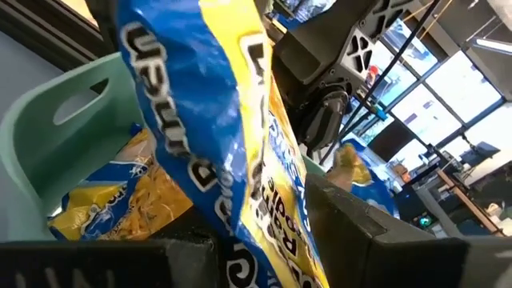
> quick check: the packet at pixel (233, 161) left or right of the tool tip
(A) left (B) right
A
